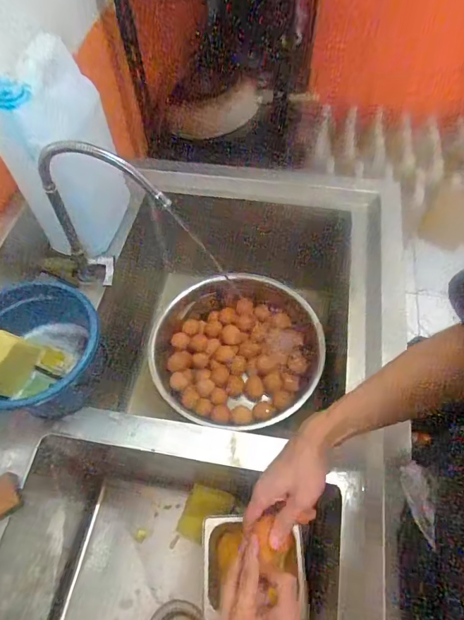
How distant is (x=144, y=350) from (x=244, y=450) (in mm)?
391

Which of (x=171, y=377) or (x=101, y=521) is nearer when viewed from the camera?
(x=101, y=521)

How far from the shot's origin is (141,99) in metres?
1.15

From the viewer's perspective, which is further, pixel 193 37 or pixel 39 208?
pixel 193 37

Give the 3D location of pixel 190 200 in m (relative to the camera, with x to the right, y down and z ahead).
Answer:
(-0.093, -0.240, 0.906)

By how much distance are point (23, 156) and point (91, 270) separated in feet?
0.70

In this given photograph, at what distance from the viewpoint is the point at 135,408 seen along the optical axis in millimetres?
872

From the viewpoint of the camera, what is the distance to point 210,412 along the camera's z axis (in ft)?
2.88

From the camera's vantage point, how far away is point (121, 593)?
732mm

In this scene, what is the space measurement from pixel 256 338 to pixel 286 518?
0.51 meters

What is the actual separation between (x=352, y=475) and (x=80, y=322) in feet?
1.55

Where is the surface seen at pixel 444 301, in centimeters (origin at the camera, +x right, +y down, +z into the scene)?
(90.4, -3.5, 172.0)

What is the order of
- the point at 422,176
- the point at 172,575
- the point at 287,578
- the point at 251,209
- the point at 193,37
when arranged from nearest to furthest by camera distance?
the point at 287,578 < the point at 172,575 < the point at 251,209 < the point at 193,37 < the point at 422,176

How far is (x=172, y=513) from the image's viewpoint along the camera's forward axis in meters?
0.81

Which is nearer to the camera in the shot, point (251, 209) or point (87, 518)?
point (87, 518)

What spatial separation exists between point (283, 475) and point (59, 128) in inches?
23.06

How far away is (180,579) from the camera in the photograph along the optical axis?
747mm

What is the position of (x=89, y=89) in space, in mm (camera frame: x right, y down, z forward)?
(-225, -349, 660)

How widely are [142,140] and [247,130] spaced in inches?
15.71

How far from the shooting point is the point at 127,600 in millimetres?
729

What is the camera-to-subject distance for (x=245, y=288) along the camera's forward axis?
949 millimetres

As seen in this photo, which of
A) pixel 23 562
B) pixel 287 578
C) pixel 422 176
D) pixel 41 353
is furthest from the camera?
pixel 422 176

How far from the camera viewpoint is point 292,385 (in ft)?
2.87
